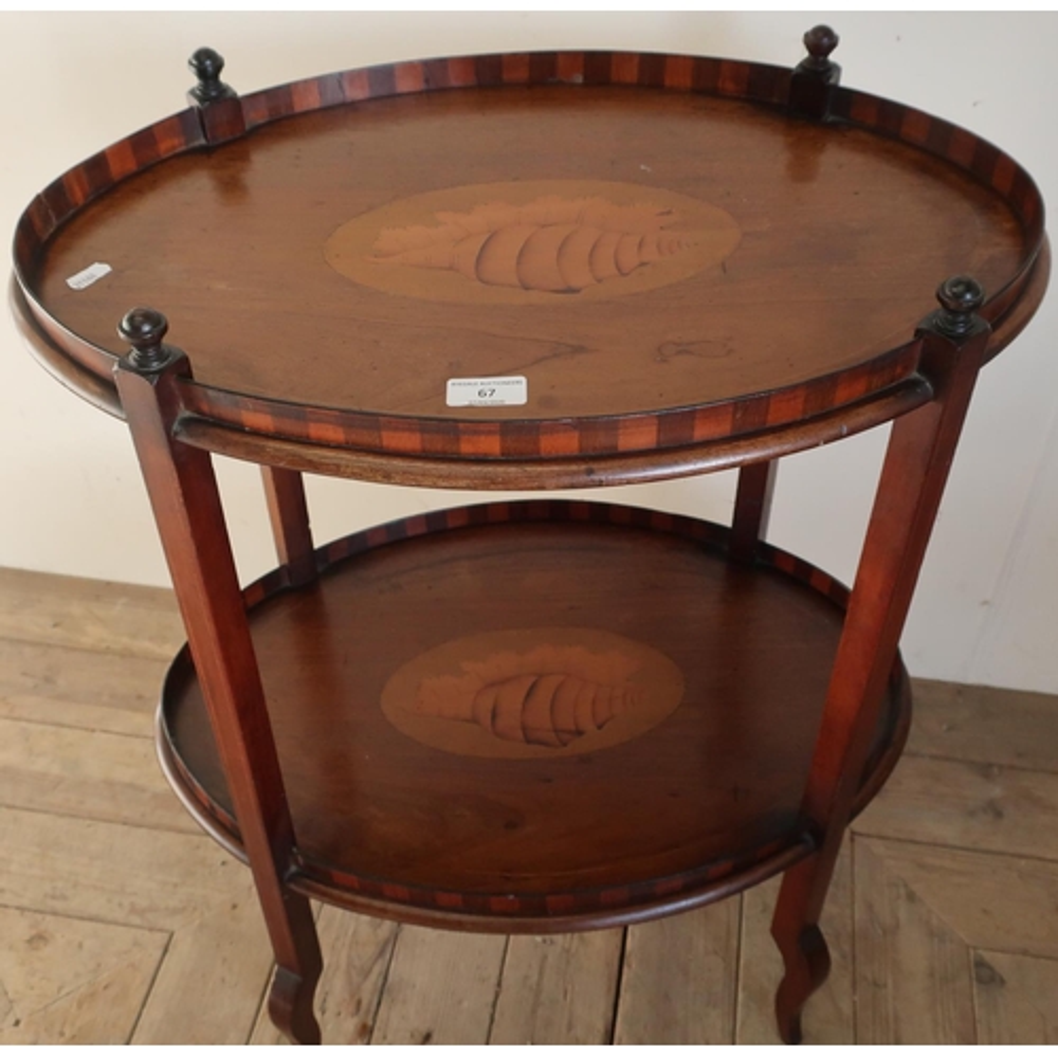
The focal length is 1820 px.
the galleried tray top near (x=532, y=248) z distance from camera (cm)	125.1
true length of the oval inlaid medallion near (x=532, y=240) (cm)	28.7
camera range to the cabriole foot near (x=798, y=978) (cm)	148.5
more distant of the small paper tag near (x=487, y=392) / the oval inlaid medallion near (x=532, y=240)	oval inlaid medallion
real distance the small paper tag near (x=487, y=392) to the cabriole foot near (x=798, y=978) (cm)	65.4
